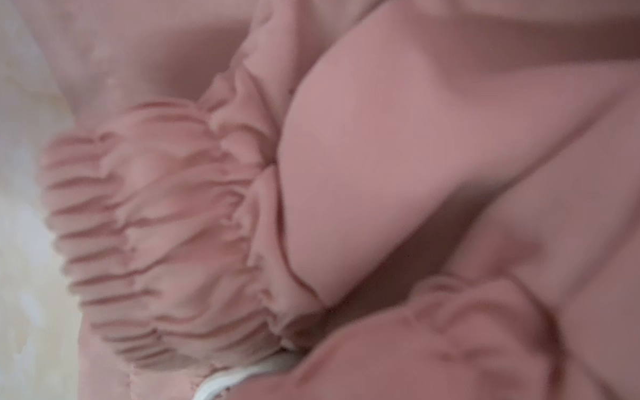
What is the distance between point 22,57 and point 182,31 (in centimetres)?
8.0

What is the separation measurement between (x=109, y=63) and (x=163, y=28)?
2.6cm

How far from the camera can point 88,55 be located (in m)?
0.114

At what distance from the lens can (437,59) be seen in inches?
2.94

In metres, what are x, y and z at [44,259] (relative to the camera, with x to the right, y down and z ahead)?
(-0.111, 0.022, 0.139)

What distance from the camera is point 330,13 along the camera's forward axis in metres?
0.080

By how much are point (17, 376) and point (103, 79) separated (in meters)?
0.140

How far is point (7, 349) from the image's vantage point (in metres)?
0.157

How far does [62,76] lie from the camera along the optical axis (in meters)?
0.121

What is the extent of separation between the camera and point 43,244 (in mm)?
138

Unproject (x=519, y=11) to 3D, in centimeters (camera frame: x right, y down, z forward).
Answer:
(3.8, -3.4, 7.2)

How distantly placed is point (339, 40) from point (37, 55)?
0.374 feet

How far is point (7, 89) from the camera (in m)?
0.134

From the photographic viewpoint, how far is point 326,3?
0.079 metres

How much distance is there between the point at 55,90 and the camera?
0.124 meters

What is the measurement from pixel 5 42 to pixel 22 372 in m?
0.132

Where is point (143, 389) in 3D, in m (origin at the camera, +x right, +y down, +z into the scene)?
(-0.065, 0.065, 0.126)
